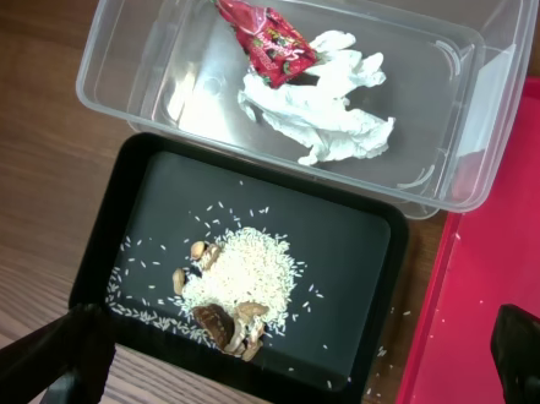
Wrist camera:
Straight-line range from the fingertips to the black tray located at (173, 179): 32.6 cm.
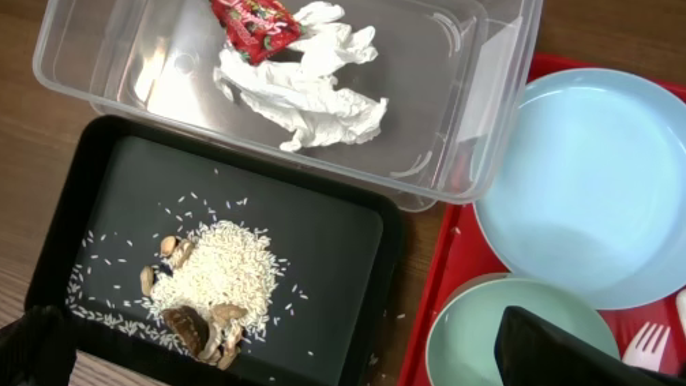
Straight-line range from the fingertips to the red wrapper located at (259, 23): 31.4 cm.
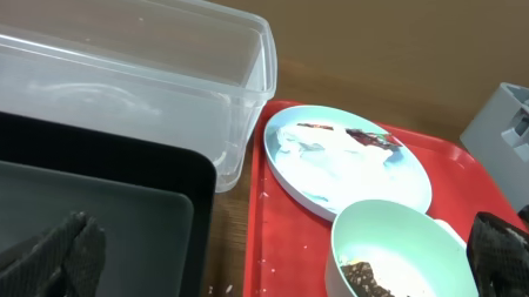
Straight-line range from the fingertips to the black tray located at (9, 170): 28.3 cm.
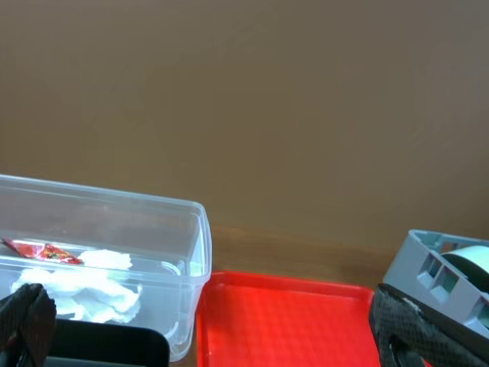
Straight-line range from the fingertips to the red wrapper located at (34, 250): 42.2 cm.
